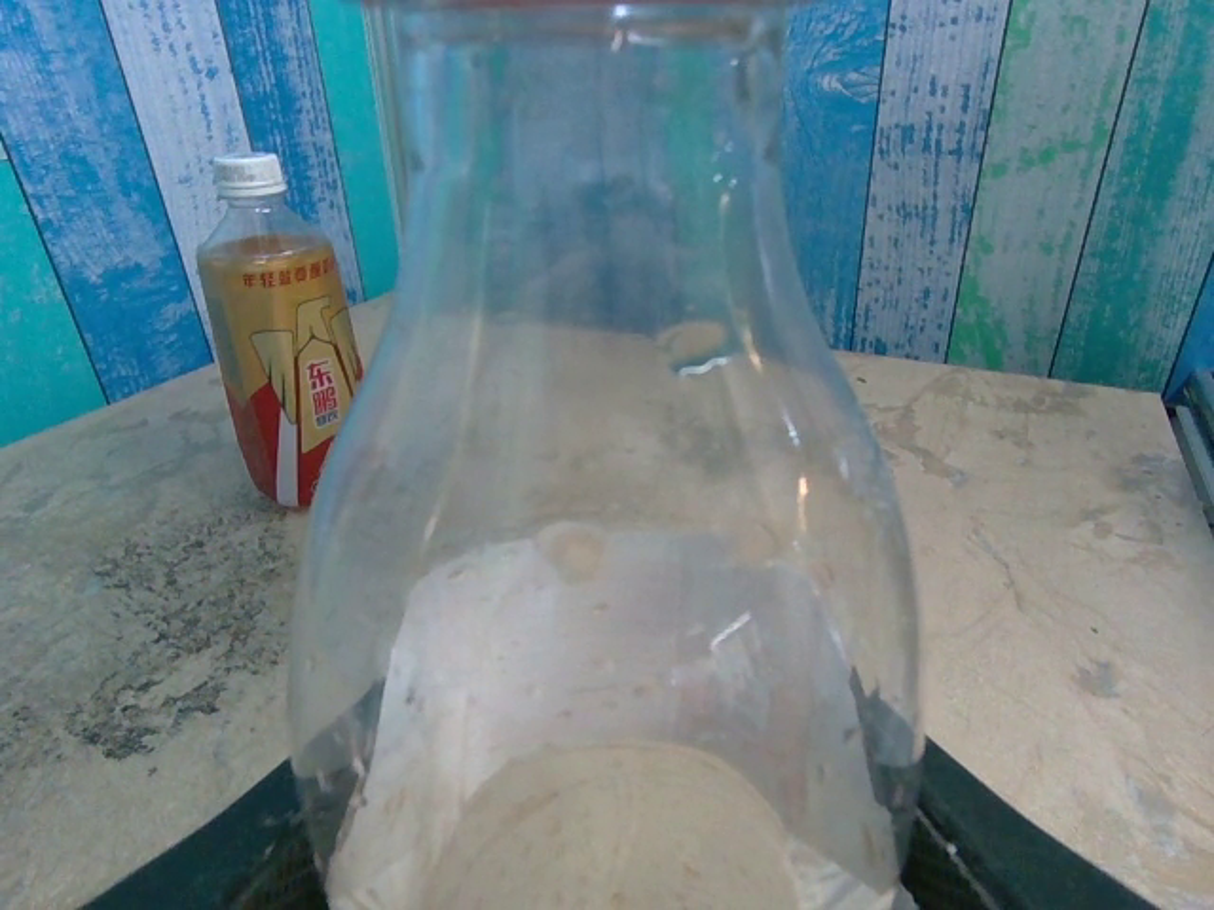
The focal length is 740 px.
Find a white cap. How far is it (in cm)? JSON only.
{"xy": [241, 175], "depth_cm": 35.3}
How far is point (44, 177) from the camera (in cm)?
50.9
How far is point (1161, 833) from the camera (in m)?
0.234
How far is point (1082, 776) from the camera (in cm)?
25.2
